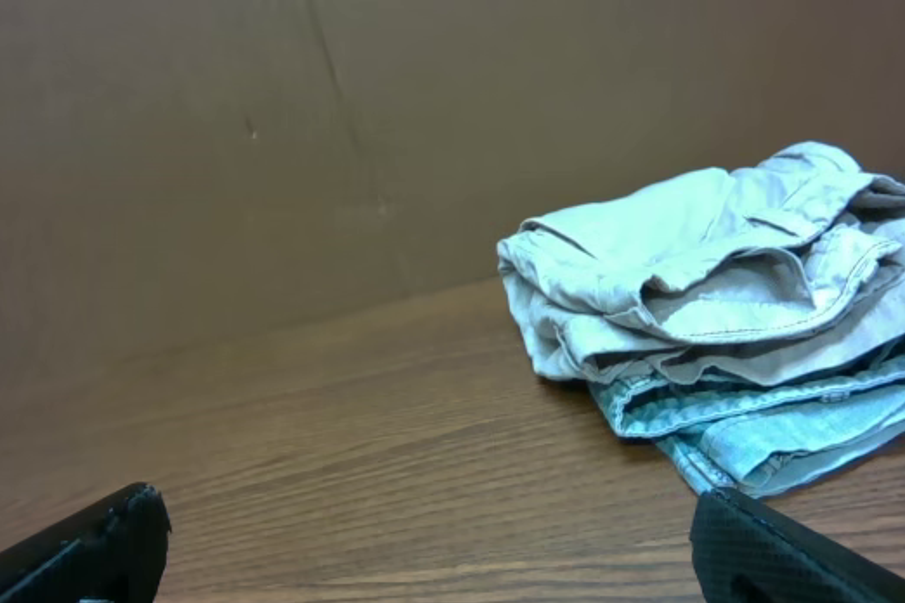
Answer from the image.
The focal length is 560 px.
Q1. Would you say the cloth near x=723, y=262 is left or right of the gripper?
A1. right

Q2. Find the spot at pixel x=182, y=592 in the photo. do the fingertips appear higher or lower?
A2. higher

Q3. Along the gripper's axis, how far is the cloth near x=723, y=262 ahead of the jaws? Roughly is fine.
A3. around 244mm

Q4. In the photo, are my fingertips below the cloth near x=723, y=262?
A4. yes

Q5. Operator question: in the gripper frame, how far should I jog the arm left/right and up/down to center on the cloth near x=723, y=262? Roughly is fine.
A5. right by 174mm, down by 41mm

